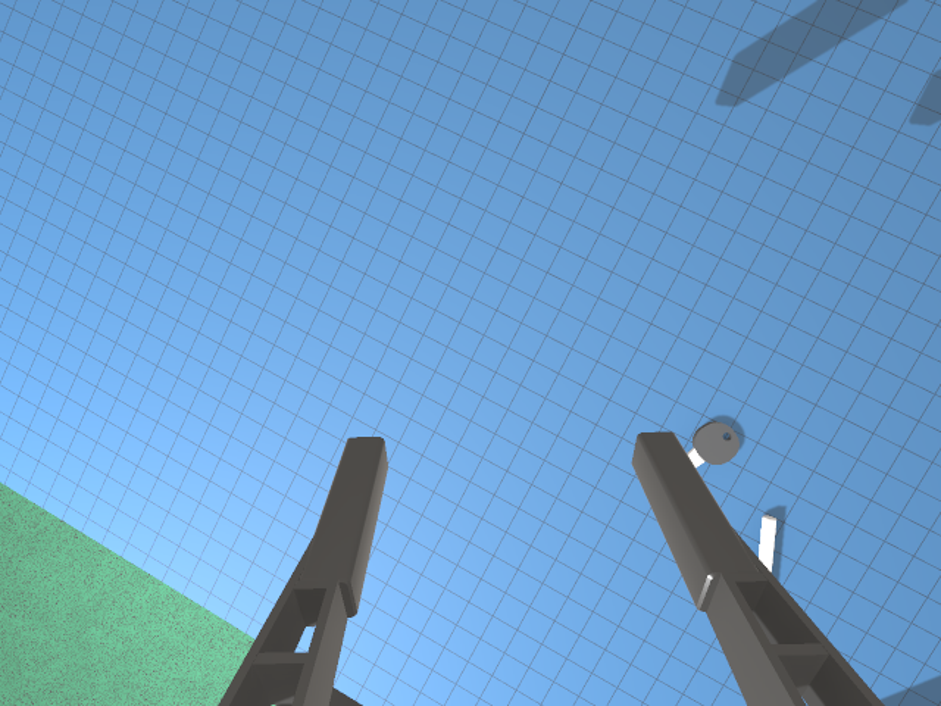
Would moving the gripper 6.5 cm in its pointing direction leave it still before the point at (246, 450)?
Yes
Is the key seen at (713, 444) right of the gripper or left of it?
Right
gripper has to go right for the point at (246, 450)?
No
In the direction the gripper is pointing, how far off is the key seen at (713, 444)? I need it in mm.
73 mm
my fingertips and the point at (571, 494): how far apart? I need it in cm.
12.1 cm
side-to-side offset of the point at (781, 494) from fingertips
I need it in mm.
Right by 137 mm
